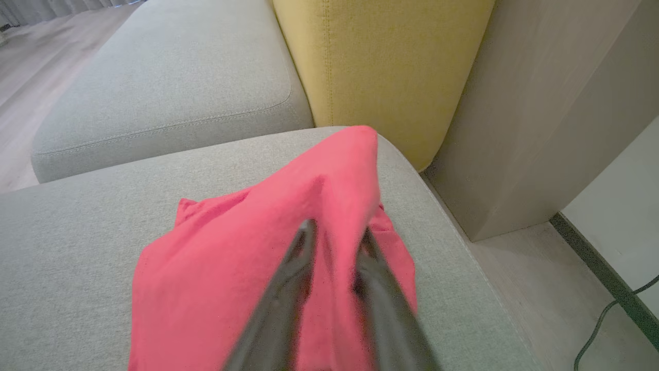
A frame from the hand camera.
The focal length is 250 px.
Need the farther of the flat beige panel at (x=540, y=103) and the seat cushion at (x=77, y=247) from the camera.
The flat beige panel lies farther out.
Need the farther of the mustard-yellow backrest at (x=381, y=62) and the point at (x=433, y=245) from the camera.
The mustard-yellow backrest at (x=381, y=62) lies farther out.
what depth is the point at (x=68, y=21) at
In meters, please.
Around 2.264 meters.
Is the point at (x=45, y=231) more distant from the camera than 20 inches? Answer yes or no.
No
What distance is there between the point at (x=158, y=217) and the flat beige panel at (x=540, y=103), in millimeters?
551 millimeters or so.
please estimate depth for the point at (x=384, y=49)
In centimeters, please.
Maybe 39.9 centimeters.
